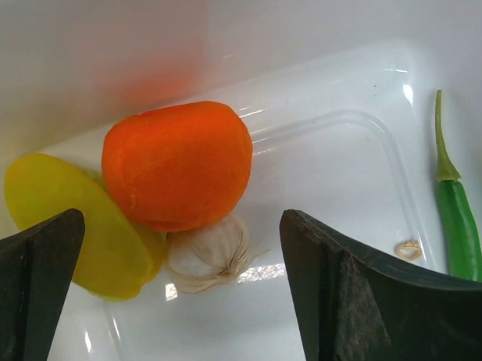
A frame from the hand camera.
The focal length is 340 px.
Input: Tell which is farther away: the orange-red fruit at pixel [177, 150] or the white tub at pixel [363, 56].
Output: white tub
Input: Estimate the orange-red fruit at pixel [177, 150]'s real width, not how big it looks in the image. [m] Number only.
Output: 0.07
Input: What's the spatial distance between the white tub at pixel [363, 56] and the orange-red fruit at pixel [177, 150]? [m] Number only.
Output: 0.13
